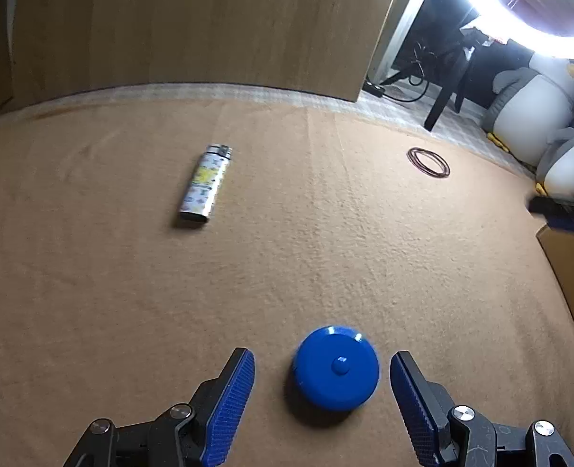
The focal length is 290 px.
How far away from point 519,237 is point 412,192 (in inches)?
6.40

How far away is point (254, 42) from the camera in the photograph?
30.8cm

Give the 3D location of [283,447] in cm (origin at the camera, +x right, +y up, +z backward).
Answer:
(-0.5, -11.1, -12.4)

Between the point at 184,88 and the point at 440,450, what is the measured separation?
0.404m

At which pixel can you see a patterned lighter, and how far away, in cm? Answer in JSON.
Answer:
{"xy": [206, 184], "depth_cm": 21.2}

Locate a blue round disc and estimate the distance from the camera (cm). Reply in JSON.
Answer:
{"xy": [336, 369], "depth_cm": 14.2}

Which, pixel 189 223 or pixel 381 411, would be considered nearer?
pixel 381 411

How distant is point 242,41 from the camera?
305mm

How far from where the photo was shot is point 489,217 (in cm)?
28.0

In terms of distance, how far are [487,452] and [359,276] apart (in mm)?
156

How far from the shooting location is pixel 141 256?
0.179m

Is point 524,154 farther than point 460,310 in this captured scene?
Yes

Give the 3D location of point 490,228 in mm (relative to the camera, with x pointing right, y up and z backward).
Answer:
(223, 13, -267)

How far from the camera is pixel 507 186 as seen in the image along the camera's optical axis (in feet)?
1.122

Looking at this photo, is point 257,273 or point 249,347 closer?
point 249,347

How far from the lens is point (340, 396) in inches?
5.27

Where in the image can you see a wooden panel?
[207, 20]

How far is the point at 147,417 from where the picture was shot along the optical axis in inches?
4.79

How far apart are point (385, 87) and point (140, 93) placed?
1.219ft

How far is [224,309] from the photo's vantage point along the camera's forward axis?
16.8 centimetres
